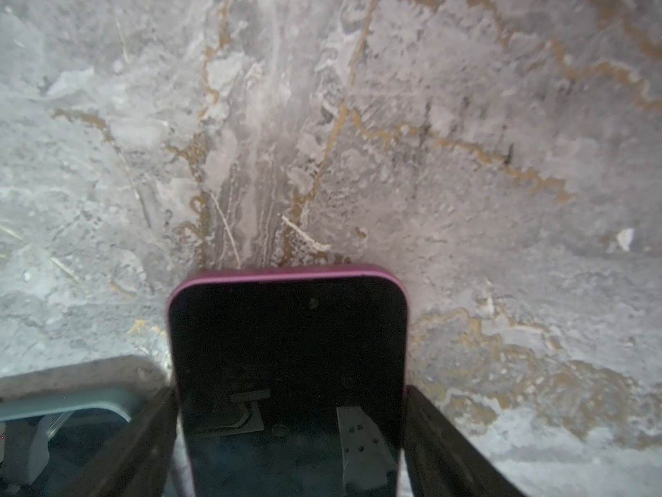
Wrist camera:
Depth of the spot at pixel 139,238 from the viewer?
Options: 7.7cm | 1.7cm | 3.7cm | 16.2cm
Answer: 7.7cm
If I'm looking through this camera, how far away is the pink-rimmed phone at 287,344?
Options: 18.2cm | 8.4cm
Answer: 8.4cm
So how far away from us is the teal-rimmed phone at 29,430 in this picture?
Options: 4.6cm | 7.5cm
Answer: 7.5cm
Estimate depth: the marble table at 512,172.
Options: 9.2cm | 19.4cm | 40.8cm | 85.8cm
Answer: 9.2cm
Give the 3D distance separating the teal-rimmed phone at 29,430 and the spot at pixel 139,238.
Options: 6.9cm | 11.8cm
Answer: 6.9cm
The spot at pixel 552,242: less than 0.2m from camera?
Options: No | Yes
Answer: Yes
